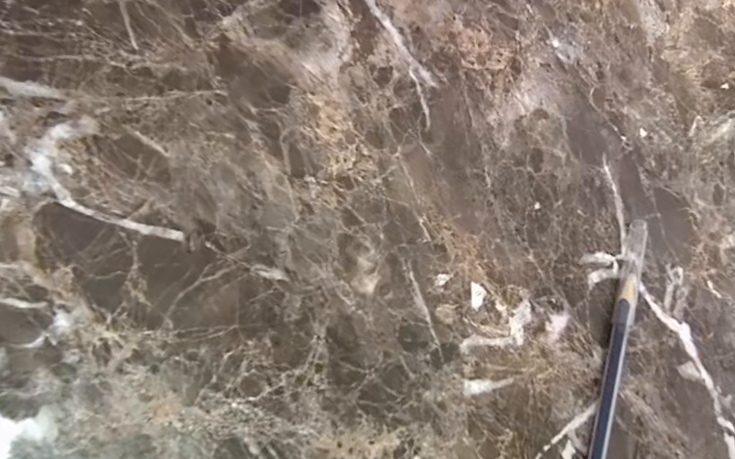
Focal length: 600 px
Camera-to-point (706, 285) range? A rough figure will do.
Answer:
About 27 cm.
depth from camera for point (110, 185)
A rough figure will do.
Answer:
About 23 cm.
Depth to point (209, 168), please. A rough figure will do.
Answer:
About 24 cm.
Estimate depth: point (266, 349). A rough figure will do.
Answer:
About 24 cm.
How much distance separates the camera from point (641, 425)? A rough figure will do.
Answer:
About 26 cm.
